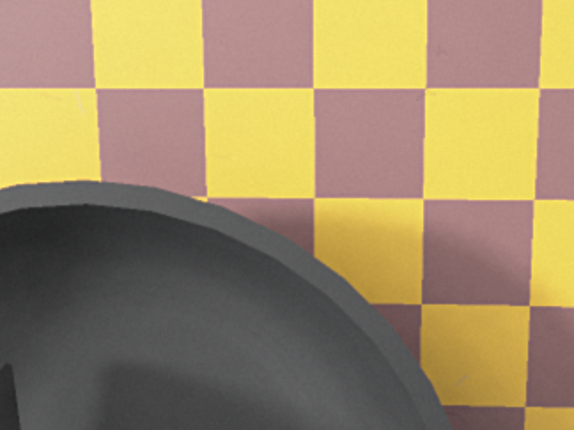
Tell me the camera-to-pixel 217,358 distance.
About 4.7 inches from the camera.
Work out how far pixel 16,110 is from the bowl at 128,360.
Close to 1.6 inches.
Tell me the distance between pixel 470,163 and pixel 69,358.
roughly 2.7 inches
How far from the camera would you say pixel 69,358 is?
4.8 inches from the camera.
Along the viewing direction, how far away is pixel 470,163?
Estimated at 4.5 inches.
